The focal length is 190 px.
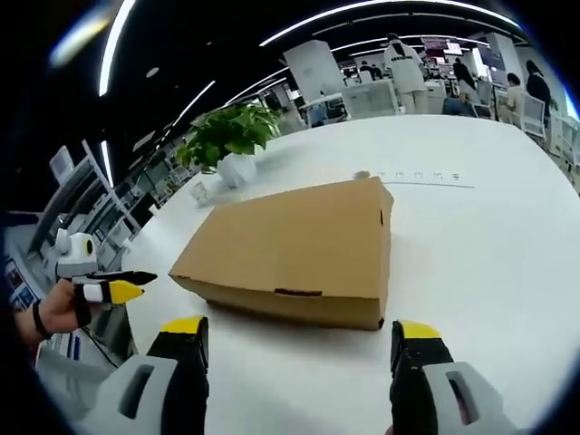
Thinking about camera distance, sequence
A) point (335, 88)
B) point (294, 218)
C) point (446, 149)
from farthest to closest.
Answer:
1. point (335, 88)
2. point (446, 149)
3. point (294, 218)

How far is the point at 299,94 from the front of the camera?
14.747 ft

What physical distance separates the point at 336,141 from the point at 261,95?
5843mm

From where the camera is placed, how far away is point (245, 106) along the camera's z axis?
0.527m

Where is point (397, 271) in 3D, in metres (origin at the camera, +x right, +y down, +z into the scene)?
(0.120, 0.047, 0.211)

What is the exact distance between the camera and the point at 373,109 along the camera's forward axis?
4.397 ft

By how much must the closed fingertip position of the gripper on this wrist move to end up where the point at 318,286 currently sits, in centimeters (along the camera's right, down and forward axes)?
(0.3, -1.6, 0.9)

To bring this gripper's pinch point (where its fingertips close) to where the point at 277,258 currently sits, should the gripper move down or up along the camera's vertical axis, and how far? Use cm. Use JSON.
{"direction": "up", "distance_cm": 3.1}

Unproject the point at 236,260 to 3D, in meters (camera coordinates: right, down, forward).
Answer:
(-0.069, 0.030, 0.200)

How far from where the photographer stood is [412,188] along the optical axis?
0.303 m

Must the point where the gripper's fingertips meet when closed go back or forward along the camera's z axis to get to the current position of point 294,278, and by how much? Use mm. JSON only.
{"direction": "forward", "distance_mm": 23}

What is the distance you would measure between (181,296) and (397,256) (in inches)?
16.20

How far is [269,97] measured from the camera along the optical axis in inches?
187.90

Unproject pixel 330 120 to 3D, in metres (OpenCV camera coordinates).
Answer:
(0.694, -2.552, 3.745)

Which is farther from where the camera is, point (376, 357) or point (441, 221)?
point (441, 221)

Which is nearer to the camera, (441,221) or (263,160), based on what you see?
(441,221)

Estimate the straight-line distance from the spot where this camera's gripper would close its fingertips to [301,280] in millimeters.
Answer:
28

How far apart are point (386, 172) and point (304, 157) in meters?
0.331

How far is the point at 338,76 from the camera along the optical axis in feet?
12.629

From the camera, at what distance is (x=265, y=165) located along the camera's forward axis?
733 mm

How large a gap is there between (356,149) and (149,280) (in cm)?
61.7

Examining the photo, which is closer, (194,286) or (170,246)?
(194,286)

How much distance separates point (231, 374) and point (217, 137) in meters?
0.622

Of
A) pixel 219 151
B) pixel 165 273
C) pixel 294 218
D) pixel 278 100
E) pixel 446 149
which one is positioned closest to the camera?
pixel 294 218

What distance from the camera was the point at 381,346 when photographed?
0.157 metres

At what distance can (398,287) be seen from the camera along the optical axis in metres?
0.196

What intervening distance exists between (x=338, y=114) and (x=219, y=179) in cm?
395.5
